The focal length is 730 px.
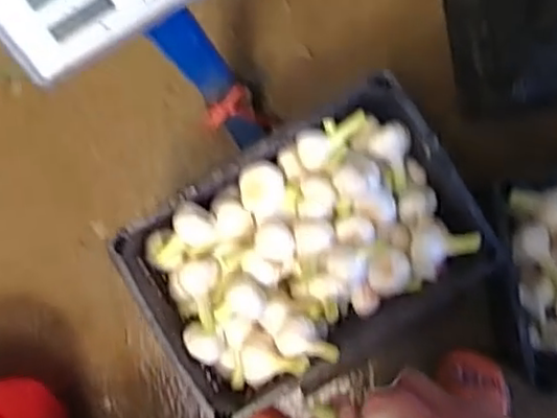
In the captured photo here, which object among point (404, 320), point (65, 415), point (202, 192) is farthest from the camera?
point (65, 415)

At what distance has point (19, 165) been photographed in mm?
1295

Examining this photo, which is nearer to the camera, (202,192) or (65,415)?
(202,192)

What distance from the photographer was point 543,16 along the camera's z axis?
2.414 feet

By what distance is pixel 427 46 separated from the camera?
1.242 meters

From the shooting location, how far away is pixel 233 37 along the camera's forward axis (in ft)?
4.005

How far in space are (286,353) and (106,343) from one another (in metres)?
0.420

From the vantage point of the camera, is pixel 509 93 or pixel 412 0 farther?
pixel 412 0

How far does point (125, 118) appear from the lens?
123.4cm

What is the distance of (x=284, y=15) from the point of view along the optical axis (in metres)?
1.240

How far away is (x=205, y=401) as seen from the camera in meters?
0.939

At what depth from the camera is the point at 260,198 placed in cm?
96.4

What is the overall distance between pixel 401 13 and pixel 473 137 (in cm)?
24.7

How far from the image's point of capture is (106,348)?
1260 millimetres

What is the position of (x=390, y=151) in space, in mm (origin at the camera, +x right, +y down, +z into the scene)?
(148, -77, 966)

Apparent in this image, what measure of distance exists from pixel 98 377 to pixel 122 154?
0.385 meters

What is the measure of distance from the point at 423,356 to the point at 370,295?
0.749 feet

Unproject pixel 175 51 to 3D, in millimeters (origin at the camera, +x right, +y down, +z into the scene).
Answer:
(-126, -191, 877)

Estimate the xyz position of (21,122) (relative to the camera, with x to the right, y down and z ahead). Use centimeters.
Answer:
(-45.7, -15.3, 128.8)

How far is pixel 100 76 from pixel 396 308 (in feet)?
2.052

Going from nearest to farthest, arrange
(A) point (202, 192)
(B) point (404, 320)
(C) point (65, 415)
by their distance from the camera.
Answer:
(A) point (202, 192), (B) point (404, 320), (C) point (65, 415)

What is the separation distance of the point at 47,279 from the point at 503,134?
80.8cm

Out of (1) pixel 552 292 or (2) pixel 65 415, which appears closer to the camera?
(1) pixel 552 292
